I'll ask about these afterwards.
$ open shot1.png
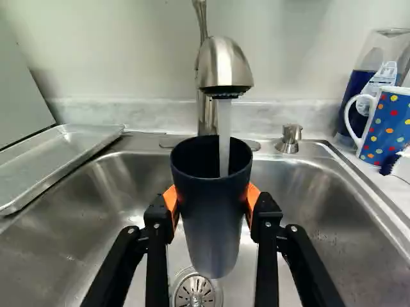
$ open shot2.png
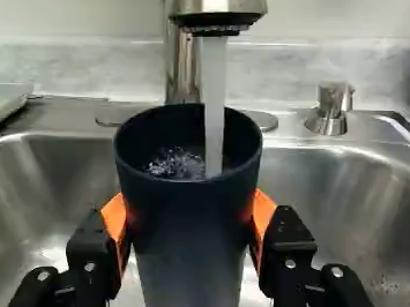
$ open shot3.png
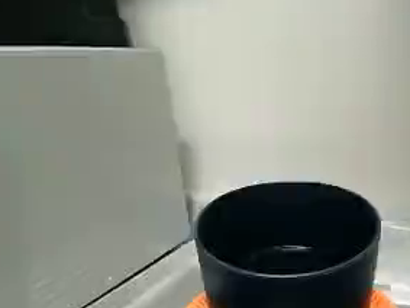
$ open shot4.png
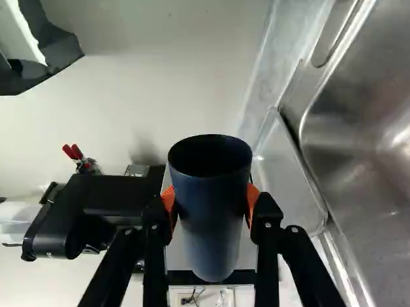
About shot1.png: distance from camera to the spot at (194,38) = 36.5 centimetres
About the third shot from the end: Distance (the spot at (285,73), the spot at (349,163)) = 16.6 centimetres
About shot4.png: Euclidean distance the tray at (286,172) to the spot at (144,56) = 45.5 centimetres
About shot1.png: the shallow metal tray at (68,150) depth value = 46.4 centimetres
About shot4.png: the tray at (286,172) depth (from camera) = 38.1 centimetres
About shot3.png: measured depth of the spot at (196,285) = 54.6 centimetres
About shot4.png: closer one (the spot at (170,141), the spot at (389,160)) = the spot at (389,160)
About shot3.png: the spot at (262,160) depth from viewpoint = 56.9 centimetres
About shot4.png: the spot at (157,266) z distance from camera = 9.4 centimetres
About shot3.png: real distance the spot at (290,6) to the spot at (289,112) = 13.2 centimetres
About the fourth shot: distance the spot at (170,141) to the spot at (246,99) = 31.6 centimetres
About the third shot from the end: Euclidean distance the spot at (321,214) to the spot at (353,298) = 29.7 centimetres
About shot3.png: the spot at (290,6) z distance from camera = 49.4 centimetres
